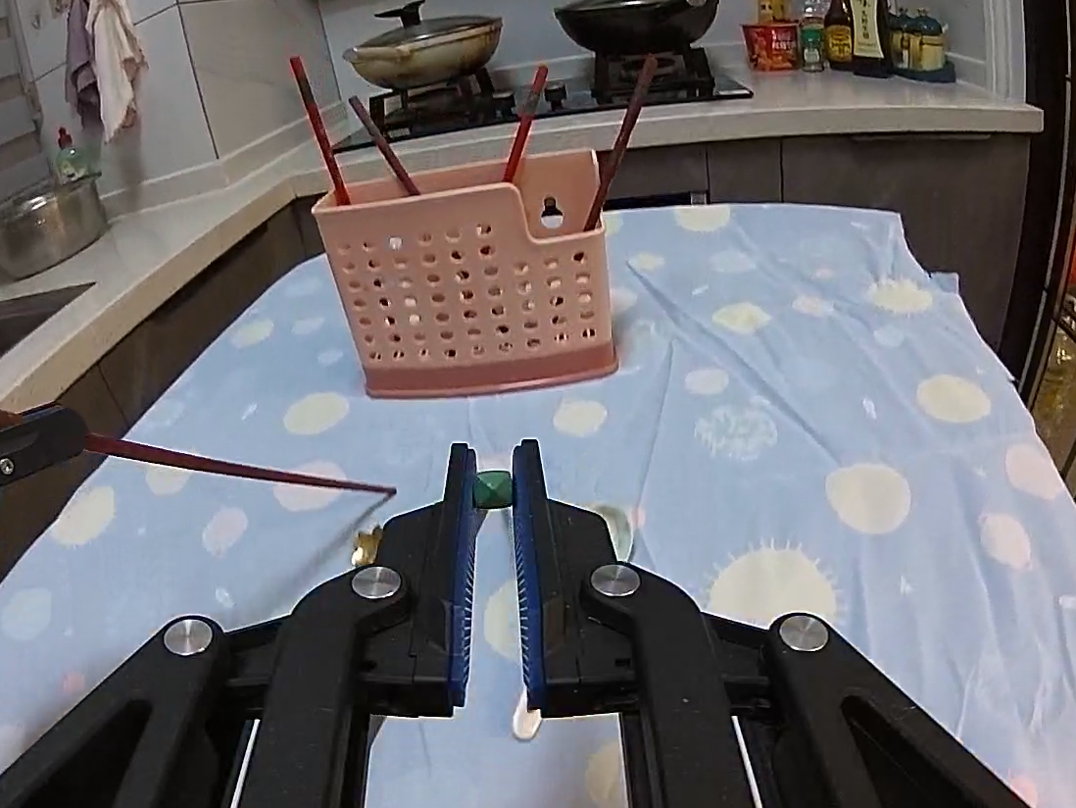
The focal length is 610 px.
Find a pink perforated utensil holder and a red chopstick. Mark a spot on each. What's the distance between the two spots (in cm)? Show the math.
Pink perforated utensil holder: at (473, 285), depth ~ 38.5 cm
Red chopstick: at (512, 161), depth ~ 39.8 cm
Gap across the image ~ 8.8 cm
Depth gap = 39.8 - 38.5 = 1.3 cm
Straight-line distance = sqrt(gap across the image**2 + depth gap**2) = sqrt(8.8**2 + 1.3**2) = 8.9 cm
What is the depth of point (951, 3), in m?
0.859
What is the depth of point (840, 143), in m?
0.799
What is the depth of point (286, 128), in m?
1.195
